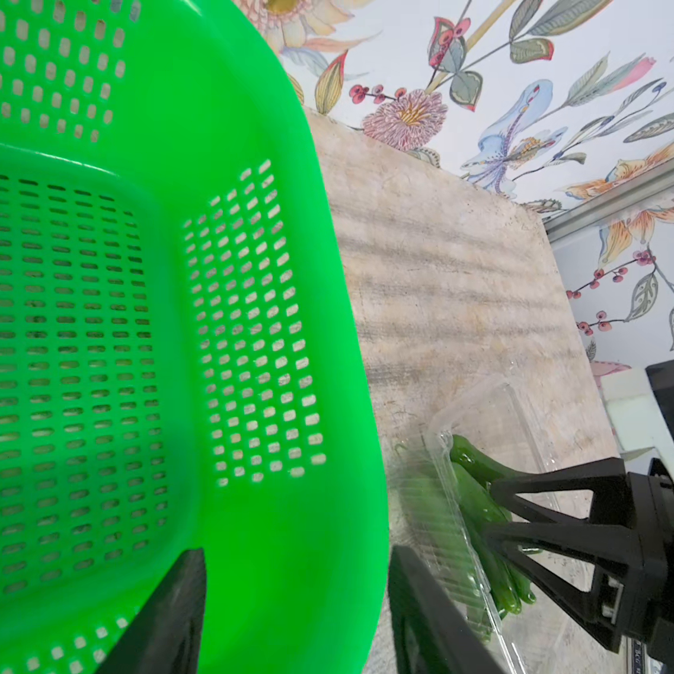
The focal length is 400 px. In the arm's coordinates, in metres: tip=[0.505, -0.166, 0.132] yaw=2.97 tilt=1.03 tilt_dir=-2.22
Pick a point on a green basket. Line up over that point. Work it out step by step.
Green basket: at (51, 374)
Where the gripper would land: (148, 550)
Offset right in the picture ≈ -0.052 m
Offset up in the picture ≈ 0.067 m
Picture right, in the arm's axes = (cos(yaw), sin(yaw)) = (cos(2.97), sin(2.97)) = (-0.985, 0.171)
Picture up, in the arm's axes = (-sin(yaw), cos(yaw)) = (-0.171, -0.985)
Move = offset right * picture right + offset up * picture up = -0.052 * (-0.985, 0.171) + 0.067 * (-0.171, -0.985) = (0.040, -0.075) m
New position = tip + move = (0.505, -0.166) + (0.040, -0.075) = (0.545, -0.241) m
Distance to move = sqrt(0.040^2 + (-0.075)^2) = 0.085 m
Already lined up (within 0.02 m)? 0.085 >= 0.02, so no
